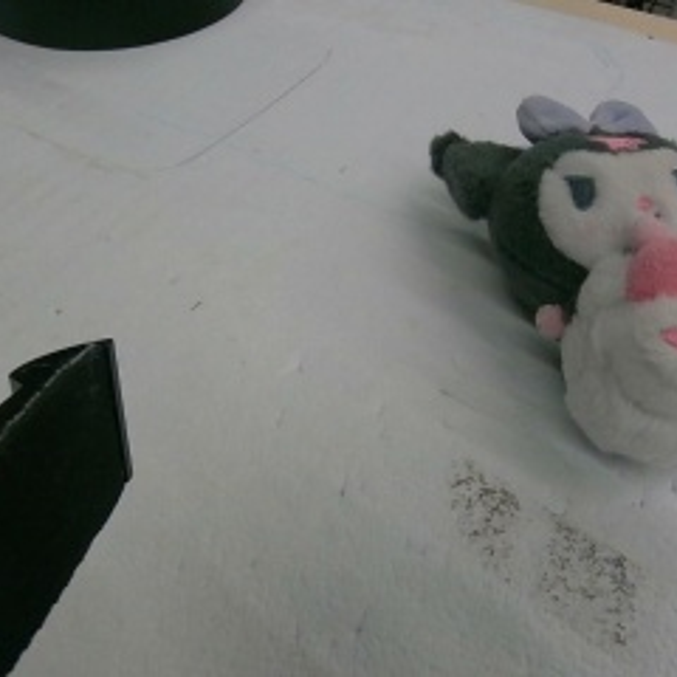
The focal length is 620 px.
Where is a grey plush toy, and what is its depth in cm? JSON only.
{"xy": [593, 190], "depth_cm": 16.0}
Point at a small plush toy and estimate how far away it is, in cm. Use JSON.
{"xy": [672, 297], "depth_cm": 13.2}
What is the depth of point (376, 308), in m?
0.20
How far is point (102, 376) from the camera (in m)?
0.09
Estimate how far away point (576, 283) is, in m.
0.16
